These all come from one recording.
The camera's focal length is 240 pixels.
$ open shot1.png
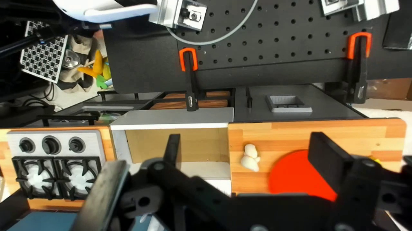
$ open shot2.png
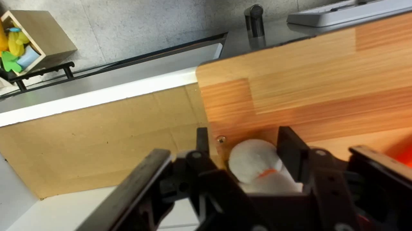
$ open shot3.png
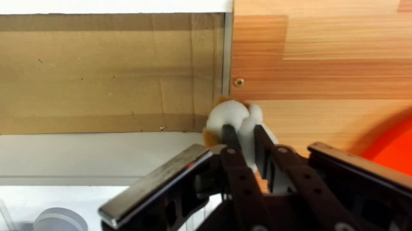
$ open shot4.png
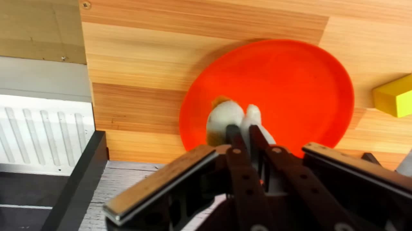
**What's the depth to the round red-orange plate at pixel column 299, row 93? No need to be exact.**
~26 cm

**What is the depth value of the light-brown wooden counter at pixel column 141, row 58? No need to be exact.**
~24 cm

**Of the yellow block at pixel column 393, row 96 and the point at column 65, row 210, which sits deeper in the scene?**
the yellow block at pixel column 393, row 96

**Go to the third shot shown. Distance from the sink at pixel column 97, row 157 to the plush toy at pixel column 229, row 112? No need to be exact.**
~18 cm

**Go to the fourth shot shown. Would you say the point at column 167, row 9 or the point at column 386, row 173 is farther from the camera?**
the point at column 167, row 9

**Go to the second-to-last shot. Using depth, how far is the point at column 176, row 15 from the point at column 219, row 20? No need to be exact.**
~4 cm

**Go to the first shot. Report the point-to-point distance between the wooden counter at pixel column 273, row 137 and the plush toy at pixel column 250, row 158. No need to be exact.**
~8 cm

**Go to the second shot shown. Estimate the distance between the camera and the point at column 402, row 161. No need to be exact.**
~18 cm

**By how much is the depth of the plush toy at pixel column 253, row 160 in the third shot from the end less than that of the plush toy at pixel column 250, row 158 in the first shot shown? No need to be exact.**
43 cm

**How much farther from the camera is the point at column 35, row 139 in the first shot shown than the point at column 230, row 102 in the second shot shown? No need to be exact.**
50 cm

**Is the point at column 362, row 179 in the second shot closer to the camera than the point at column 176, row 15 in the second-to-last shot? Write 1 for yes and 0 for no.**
1

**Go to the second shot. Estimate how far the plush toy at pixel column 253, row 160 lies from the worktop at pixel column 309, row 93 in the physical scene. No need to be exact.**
~6 cm

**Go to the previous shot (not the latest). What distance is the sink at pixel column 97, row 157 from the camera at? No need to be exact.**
~27 cm

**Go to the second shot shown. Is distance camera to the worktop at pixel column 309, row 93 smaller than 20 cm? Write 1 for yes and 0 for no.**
1

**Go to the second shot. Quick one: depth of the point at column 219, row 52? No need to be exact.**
~26 cm

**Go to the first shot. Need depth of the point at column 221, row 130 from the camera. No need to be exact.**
~70 cm

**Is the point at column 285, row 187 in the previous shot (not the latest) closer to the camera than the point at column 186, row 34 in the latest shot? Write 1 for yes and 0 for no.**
1

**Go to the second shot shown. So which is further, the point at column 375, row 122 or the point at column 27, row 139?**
the point at column 27, row 139

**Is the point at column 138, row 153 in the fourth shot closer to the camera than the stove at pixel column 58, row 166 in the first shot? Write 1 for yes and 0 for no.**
1

